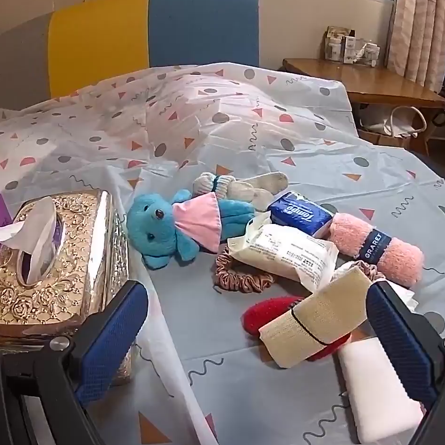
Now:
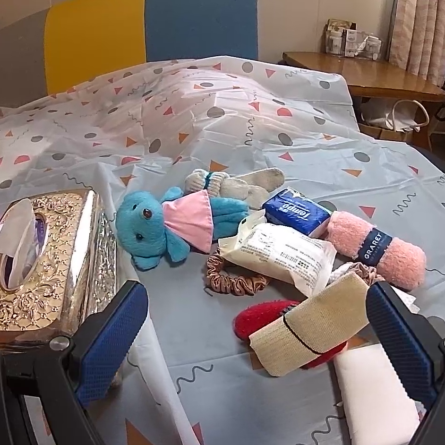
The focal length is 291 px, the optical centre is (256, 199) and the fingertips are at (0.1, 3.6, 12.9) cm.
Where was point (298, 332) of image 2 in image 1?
[305, 323]
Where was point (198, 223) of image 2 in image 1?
[207, 224]
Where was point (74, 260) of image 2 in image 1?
[92, 256]
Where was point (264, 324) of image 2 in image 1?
[272, 318]
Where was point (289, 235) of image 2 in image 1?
[294, 235]
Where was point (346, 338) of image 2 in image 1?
[350, 330]
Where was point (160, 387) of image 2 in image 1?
[173, 380]
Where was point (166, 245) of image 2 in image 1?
[176, 245]
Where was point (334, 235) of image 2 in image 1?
[336, 235]
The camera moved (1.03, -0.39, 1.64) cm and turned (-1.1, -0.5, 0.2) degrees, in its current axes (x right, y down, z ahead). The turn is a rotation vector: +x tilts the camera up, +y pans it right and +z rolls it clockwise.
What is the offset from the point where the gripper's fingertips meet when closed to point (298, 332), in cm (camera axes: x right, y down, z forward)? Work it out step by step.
Match in image 1: (305, 323)
Lens distortion: significant, but it mostly cancels in the depth
With the camera's turn undone = (305, 323) rotated by (1.1, 0.5, -0.2) degrees = (308, 316)
Shift in y = 316 - 332 = -16 px
Pixels from centre = 316 - 199 = 117 px
Depth = (focal length × move down - pixels from centre × move ahead) / shift = (291 × (-0.39) - 117 × 1.64) / (-16) = (-113.49 - 191.88) / (-16) = -305.37 / (-16) = 19.1 cm
Right of the camera ≈ 3.0 cm
Down from the camera ≈ 9.5 cm
From the fingertips = (right, down, depth) - fingertips = (3.0, 9.5, 19.1) - (0.1, 3.6, 12.9) = (2.9, 5.9, 6.2) cm
Would the fingertips close on that exact spot? no
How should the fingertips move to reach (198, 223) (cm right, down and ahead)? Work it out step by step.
Match in image 1: (207, 224)
Lens distortion: small
With the camera's turn undone = (207, 224) rotated by (1.1, 0.5, -0.2) degrees = (210, 219)
Shift in x = 210 - 198 = 12 px
Pixels from centre = 210 - 256 = -46 px
Depth = (focal length × move right - pixels from centre × move ahead) / shift = (291 × 1.03 - (-46) × 1.64) / 12 = (299.73 - (-75.44)) / 12 = 375.17 / 12 = 31.3 cm
Right of the camera ≈ -6.3 cm
Down from the camera ≈ 2.7 cm
From the fingertips = (right, down, depth) - fingertips = (-6.3, 2.7, 31.3) - (0.1, 3.6, 12.9) = (-6.4, -0.9, 18.4) cm
Would the fingertips close on that exact spot? no
